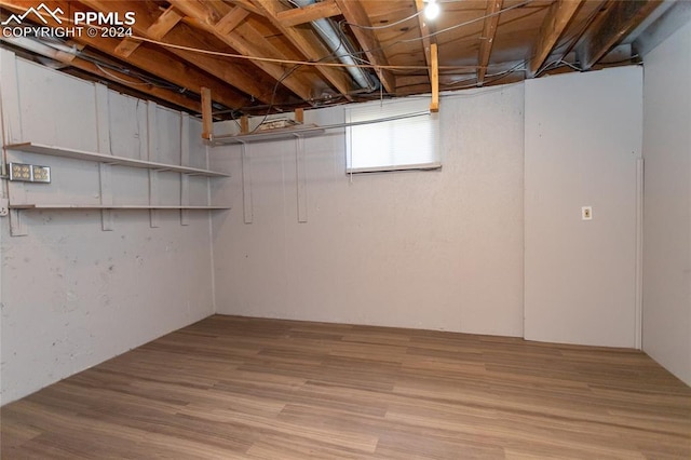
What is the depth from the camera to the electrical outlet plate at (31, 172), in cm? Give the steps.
Opposite edges: (8, 171), (50, 175)
Real span parallel to the image plane ≈ 30.5 cm
Span in pixels = √((50 − 8)² + (175 − 171)²) = 42 px
Focal length ≈ 310 px
Depth = focal length × real span ÷ span in pixels = 310 × 30.5 ÷ 42 = 225.1 cm
